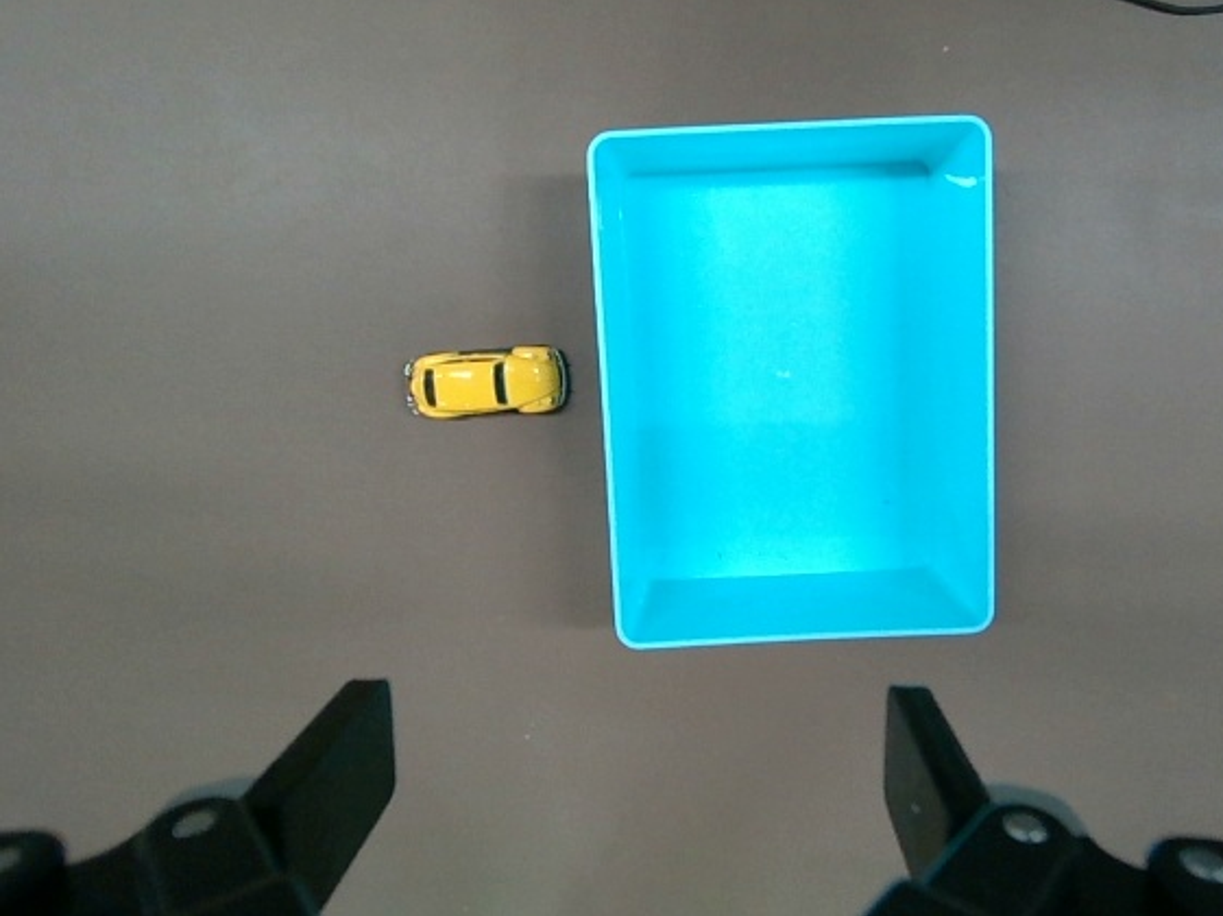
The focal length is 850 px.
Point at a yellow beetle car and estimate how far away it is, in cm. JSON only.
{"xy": [452, 384], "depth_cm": 58.2}
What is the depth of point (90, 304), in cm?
61.1
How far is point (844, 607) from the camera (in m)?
0.559
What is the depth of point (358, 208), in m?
0.604
